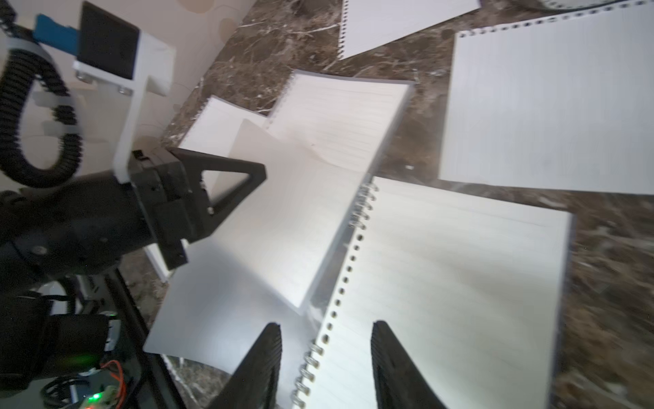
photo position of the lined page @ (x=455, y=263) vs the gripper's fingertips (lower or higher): higher
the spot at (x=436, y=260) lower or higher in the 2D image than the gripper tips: higher
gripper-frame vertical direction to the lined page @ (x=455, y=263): down
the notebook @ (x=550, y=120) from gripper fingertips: 24 centimeters
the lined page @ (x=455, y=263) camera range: 18 centimeters
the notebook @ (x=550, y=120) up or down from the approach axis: up
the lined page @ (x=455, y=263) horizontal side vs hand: right
